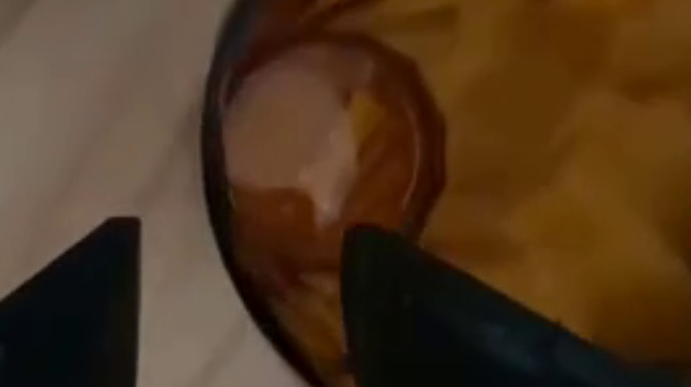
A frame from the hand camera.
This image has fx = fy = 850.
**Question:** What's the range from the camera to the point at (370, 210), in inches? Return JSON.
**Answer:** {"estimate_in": 8.2}

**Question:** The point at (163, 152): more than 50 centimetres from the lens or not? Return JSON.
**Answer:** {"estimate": false}

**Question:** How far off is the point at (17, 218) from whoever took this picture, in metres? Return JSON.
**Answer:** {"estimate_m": 0.207}

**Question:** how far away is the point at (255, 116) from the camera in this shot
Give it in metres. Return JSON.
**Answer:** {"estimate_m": 0.201}

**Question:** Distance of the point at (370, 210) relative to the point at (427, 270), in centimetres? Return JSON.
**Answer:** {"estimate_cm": 11.6}

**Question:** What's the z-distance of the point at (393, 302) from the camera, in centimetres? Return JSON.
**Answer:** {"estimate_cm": 9.1}

